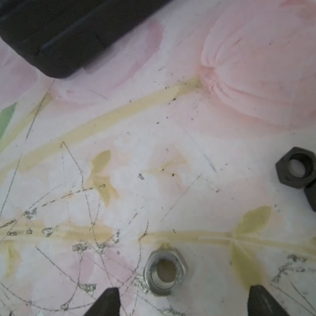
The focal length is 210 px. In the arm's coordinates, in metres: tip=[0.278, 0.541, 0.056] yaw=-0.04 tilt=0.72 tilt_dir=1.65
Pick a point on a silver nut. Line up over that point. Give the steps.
Silver nut: pixel (166, 272)
Where the gripper would land: (189, 282)
Offset right in the picture: about -0.013 m
Offset up in the picture: about 0.005 m
Picture right, in the arm's axes = (cos(yaw), sin(yaw)) = (cos(-0.04), sin(-0.04)) = (0.999, -0.040)
Picture up, in the arm's axes = (-sin(yaw), cos(yaw)) = (0.040, 0.999)
Move = offset right * picture right + offset up * picture up = -0.013 * (0.999, -0.040) + 0.005 * (0.040, 0.999) = (-0.013, 0.006) m
New position = tip + move = (0.278, 0.541) + (-0.013, 0.006) = (0.265, 0.547) m
Distance to move = sqrt((-0.013)^2 + 0.006^2) = 0.014 m
Lined up before the move (within 0.02 m)? 0.014 < 0.02, so yes
